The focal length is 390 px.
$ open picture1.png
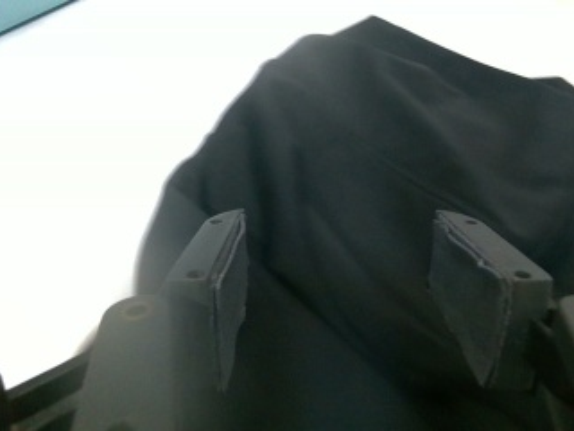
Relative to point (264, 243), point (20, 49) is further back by 0.101 m.
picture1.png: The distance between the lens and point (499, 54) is 0.239 m.
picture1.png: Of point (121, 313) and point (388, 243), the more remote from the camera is point (388, 243).
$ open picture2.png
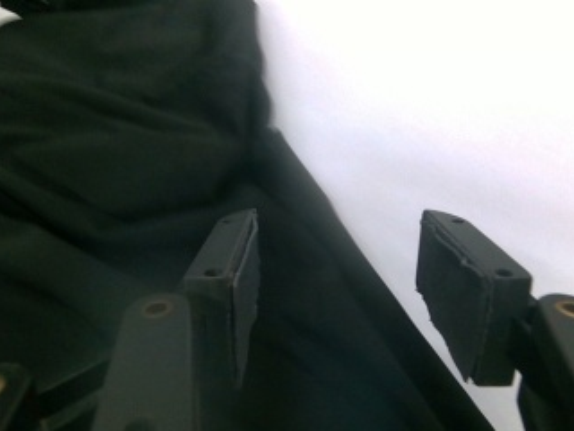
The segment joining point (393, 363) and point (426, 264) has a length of 0.041 m.
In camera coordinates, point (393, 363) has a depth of 0.116 m.
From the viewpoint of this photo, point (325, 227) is 0.155 m away.
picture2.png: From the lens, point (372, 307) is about 0.130 m away.
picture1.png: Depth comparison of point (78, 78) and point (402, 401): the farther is point (78, 78).
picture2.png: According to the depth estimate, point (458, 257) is 0.078 m from the camera.
